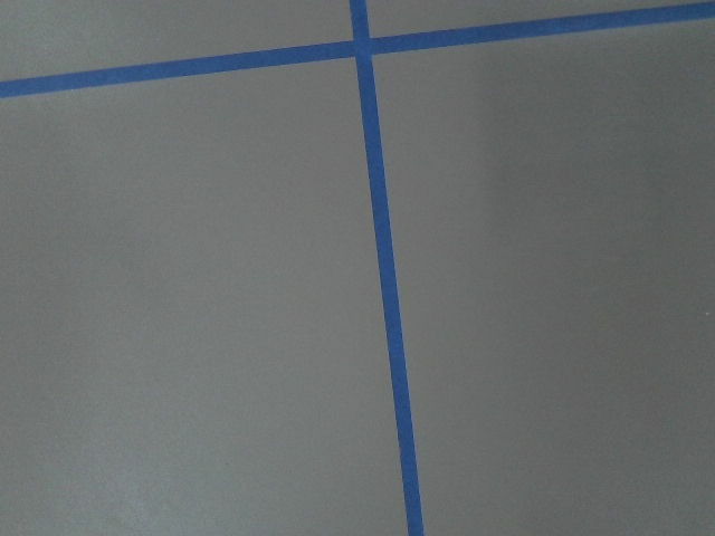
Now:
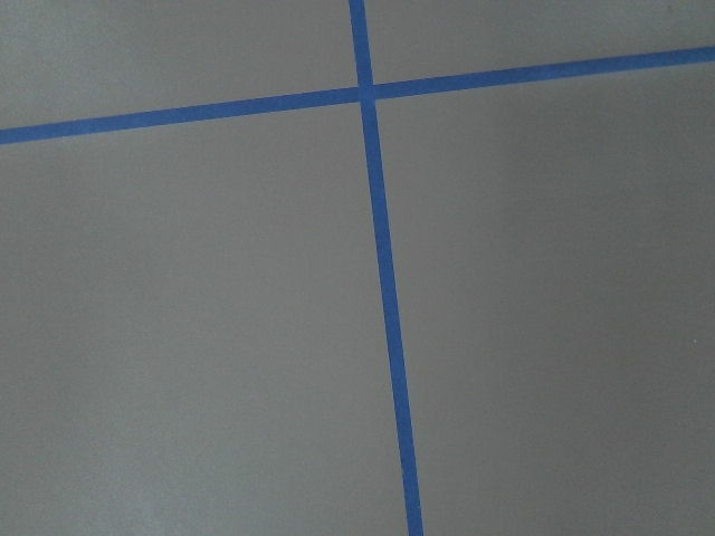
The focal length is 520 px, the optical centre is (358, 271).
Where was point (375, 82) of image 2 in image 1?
[372, 35]
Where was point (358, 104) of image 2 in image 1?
[353, 59]
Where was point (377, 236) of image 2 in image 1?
[373, 202]
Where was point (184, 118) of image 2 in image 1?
[165, 74]
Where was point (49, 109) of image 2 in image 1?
[17, 64]
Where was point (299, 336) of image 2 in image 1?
[291, 310]
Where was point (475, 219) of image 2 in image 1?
[478, 185]
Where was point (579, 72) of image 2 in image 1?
[590, 26]
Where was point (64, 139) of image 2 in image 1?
[34, 96]
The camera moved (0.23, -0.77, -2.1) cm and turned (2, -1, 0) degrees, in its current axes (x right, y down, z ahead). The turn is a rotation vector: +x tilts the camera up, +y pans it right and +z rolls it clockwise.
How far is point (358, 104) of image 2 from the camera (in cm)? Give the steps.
Match in image 1: (353, 59)
Lens distortion: small
Without the rotation = (353, 59) rotated by (-2, 1, 0) degrees = (362, 80)
Parallax in y = 80 − 104 = -24 px
Pixels from centre = 80 − 271 = -191 px
Depth = (focal length × move down − pixels from centre × move ahead) / parallax = (520 × (-0.77) − (-191) × (-2.1)) / (-24) = (-400.4 − 401.1) / (-24) = -801.5 / (-24) = 33.4 cm
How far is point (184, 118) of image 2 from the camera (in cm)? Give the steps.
Match in image 1: (165, 74)
Lens distortion: small
Without the rotation = (165, 74) rotated by (-2, 1, 0) degrees = (178, 96)
Parallax in y = 96 − 118 = -22 px
Pixels from centre = 96 − 271 = -175 px
Depth = (focal length × move down − pixels from centre × move ahead) / parallax = (520 × (-0.77) − (-175) × (-2.1)) / (-22) = (-400.4 − 367.5) / (-22) = -767.9 / (-22) = 34.9 cm
